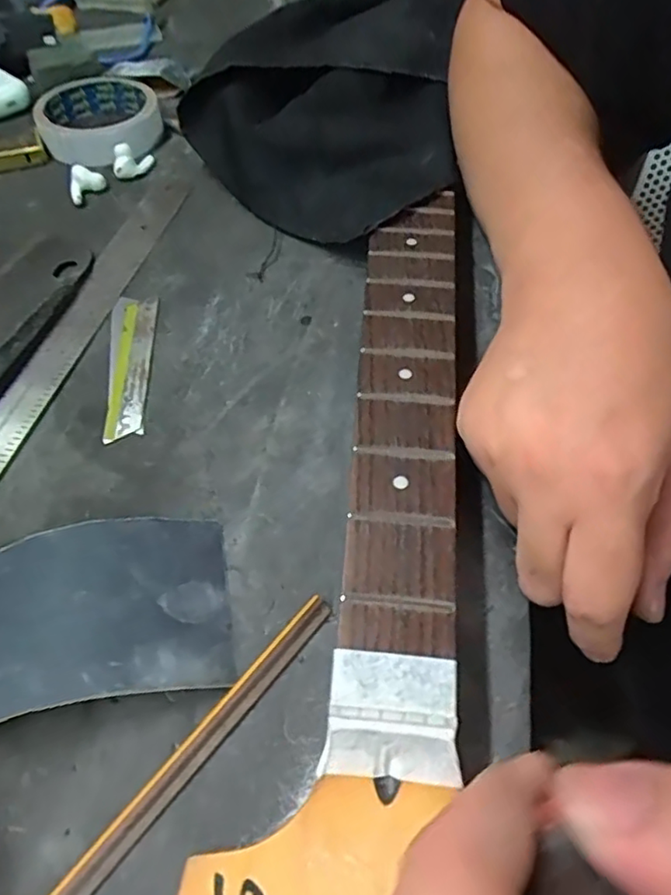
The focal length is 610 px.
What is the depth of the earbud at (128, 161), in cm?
43.0
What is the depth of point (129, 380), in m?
0.321
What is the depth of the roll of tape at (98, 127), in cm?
45.5
